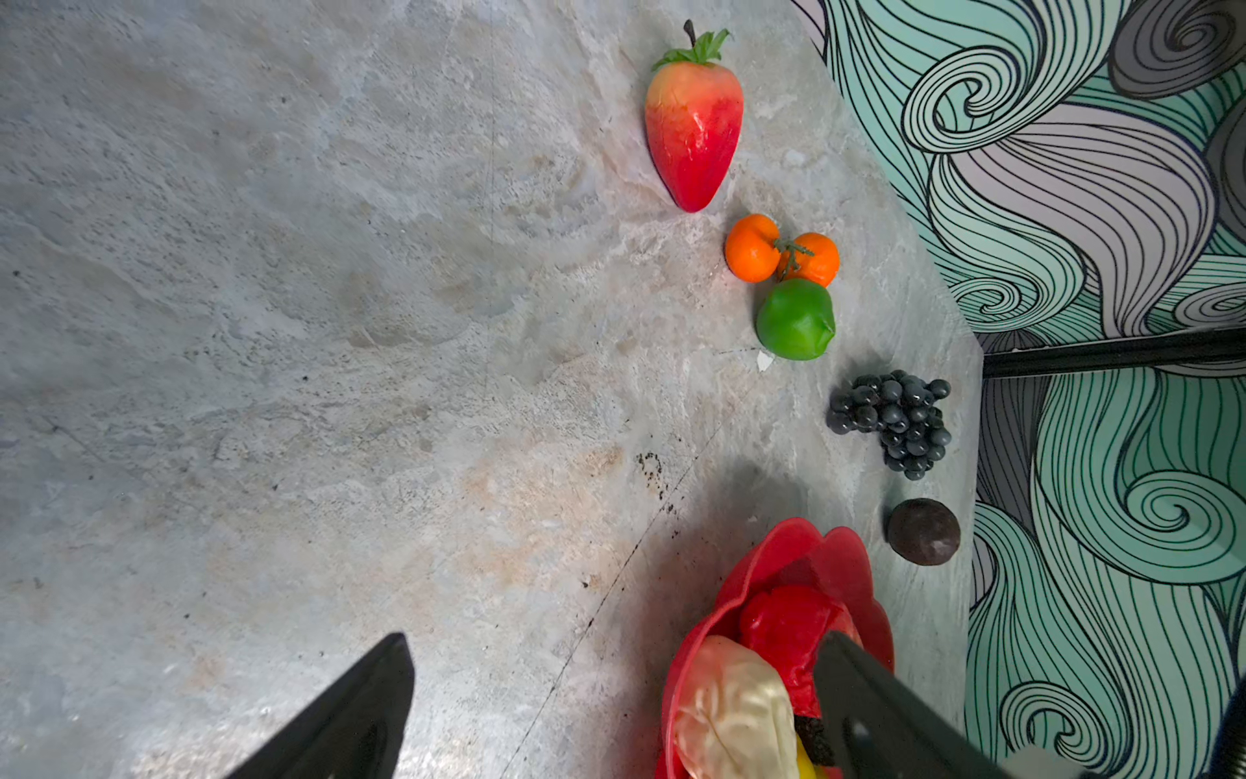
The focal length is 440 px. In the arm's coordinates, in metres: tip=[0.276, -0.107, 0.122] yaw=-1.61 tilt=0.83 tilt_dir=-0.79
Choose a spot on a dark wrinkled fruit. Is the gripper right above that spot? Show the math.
Dark wrinkled fruit: at (923, 528)
Going straight down, the gripper lands at: (443, 553)
Offset right in the image ≈ 0.439 m
Offset up in the image ≈ -0.030 m (measured in the arm's xy plane; from this camera angle, the point appears above the landing spot)
Image right, in the arm's axes = (cos(yaw), sin(yaw)) = (cos(-1.61), sin(-1.61)) = (-0.039, -0.999)
Image up, in the arm's axes = (-sin(yaw), cos(yaw)) = (0.999, -0.039)
Move = offset right × image right + offset up × image up = 0.439 × (-0.039, -0.999) + (-0.030) × (0.999, -0.039) = (-0.047, -0.437) m
New position = tip + move = (0.276, -0.107) + (-0.047, -0.437) = (0.229, -0.544) m
Length of the move = √((-0.047)² + (-0.437)²) = 0.440 m
Lined up (within 0.02 m)? 0.440 ≥ 0.02, so no
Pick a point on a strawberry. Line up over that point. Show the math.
Strawberry: at (694, 101)
Going straight down, the gripper lands at: (443, 553)
Offset right in the image ≈ 0.111 m
Offset up in the image ≈ 0.220 m
Image right, in the arm's axes = (cos(yaw), sin(yaw)) = (cos(-1.61), sin(-1.61)) = (-0.039, -0.999)
Image up, in the arm's axes = (-sin(yaw), cos(yaw)) = (0.999, -0.039)
Move = offset right × image right + offset up × image up = 0.111 × (-0.039, -0.999) + 0.220 × (0.999, -0.039) = (0.215, -0.119) m
New position = tip + move = (0.276, -0.107) + (0.215, -0.119) = (0.491, -0.226) m
Length of the move = √(0.215² + (-0.119)²) = 0.246 m
Already lined up (within 0.02 m)? 0.246 ≥ 0.02, so no
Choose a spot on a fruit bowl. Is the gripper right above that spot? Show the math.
Fruit bowl: at (798, 556)
Going straight down, the gripper lands at: (443, 553)
Offset right in the image ≈ 0.222 m
Offset up in the image ≈ -0.025 m
Image right, in the arm's axes = (cos(yaw), sin(yaw)) = (cos(-1.61), sin(-1.61)) = (-0.039, -0.999)
Image up, in the arm's axes = (-sin(yaw), cos(yaw)) = (0.999, -0.039)
Move = offset right × image right + offset up × image up = 0.222 × (-0.039, -0.999) + (-0.025) × (0.999, -0.039) = (-0.034, -0.221) m
New position = tip + move = (0.276, -0.107) + (-0.034, -0.221) = (0.242, -0.328) m
Length of the move = √((-0.034)² + (-0.221)²) = 0.224 m
Lined up (within 0.02 m)? 0.224 ≥ 0.02, so no
